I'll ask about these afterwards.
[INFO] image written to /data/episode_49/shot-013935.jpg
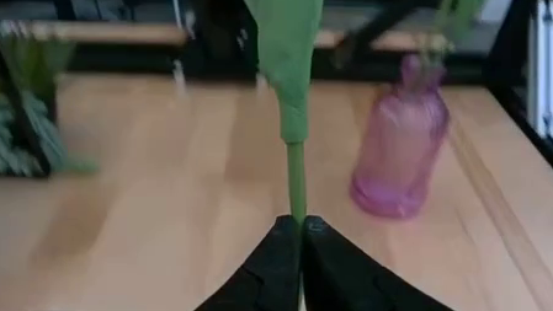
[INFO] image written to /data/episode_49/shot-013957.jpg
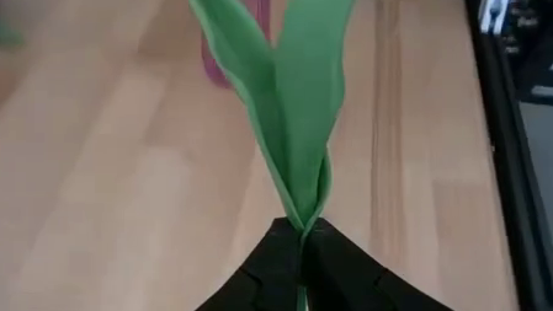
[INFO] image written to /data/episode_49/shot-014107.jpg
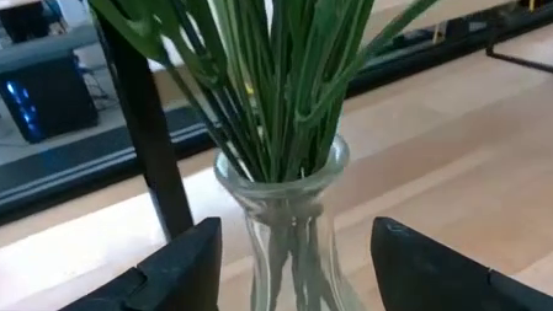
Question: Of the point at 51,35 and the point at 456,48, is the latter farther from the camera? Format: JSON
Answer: {"value": false}

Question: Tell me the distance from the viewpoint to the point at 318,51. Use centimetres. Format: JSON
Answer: {"value_cm": 8.4}

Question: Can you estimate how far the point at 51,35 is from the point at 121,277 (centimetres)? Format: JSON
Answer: {"value_cm": 309.8}

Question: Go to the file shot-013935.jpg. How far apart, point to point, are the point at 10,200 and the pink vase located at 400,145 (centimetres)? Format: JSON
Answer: {"value_cm": 33.9}

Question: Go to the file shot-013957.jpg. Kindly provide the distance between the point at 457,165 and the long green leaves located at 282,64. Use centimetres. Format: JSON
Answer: {"value_cm": 26.3}

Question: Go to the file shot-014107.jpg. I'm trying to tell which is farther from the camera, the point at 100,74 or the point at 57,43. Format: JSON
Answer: {"value": "point at 100,74"}

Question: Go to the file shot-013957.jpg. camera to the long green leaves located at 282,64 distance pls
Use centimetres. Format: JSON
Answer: {"value_cm": 11.1}

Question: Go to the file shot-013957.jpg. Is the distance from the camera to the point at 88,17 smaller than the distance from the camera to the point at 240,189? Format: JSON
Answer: {"value": false}

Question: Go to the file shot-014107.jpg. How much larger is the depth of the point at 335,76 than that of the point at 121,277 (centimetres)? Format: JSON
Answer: {"value_cm": 2.2}

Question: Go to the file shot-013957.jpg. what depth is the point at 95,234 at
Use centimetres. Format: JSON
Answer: {"value_cm": 28.3}

